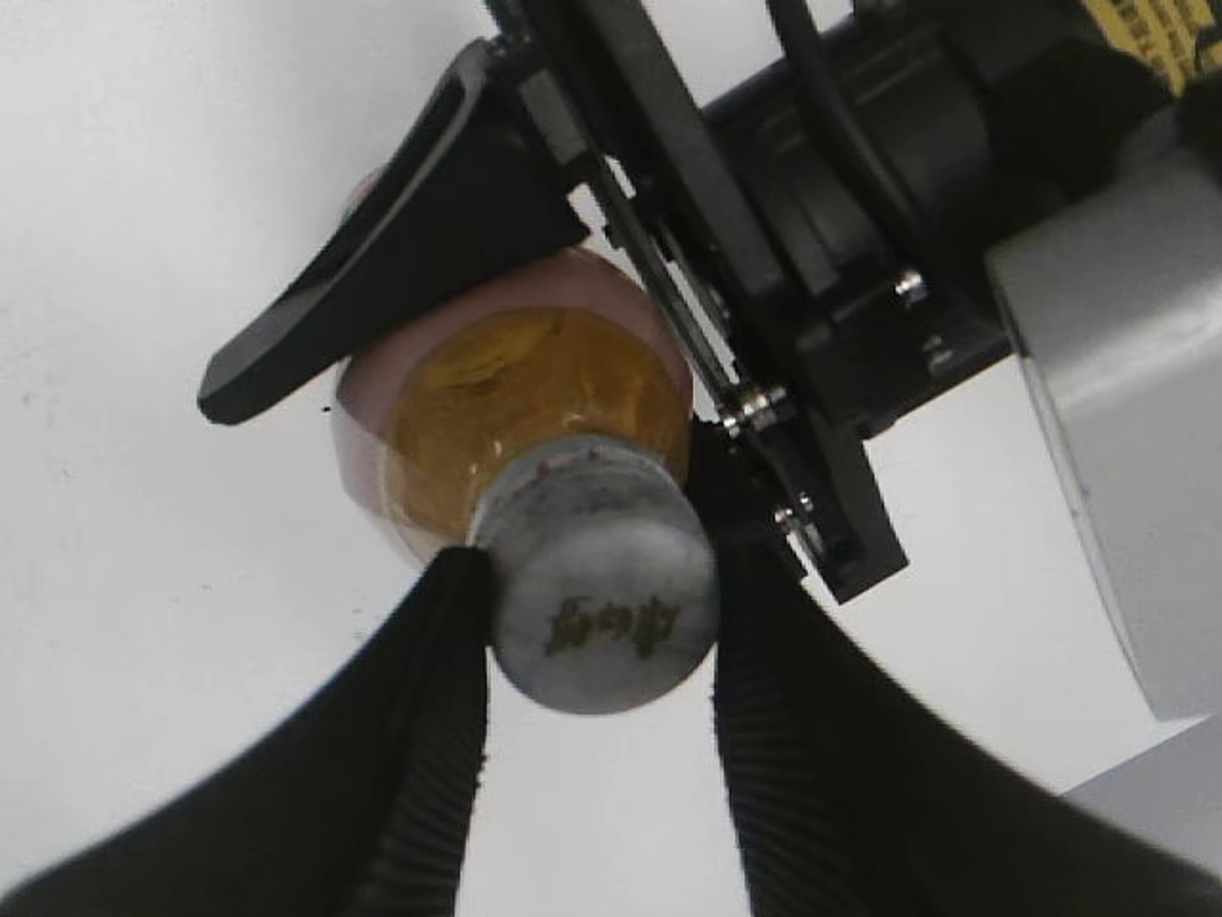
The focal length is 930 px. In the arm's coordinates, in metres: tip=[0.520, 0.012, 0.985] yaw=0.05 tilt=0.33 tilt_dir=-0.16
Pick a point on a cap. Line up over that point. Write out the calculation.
Cap: at (596, 593)
Spot straight below the gripper: (606, 620)
Gap right in the picture ~ -0.004 m
Gap up in the picture ~ 0.011 m
Picture right, in the arm's axes = (cos(yaw), sin(yaw)) = (cos(0.05), sin(0.05)) = (0.999, 0.050)
Picture up, in the arm's axes = (-sin(yaw), cos(yaw)) = (-0.050, 0.999)
Move = gap right * picture right + gap up * picture up = -0.004 * (0.999, 0.050) + 0.011 * (-0.050, 0.999) = (-0.005, 0.011) m
Goal = tip + move = (0.520, 0.012) + (-0.005, 0.011) = (0.515, 0.023) m
Distance to move = sqrt((-0.005)**2 + 0.011**2) = 0.012 m
Lined up before the move (within 0.02 m)? 0.012 < 0.02, so yes
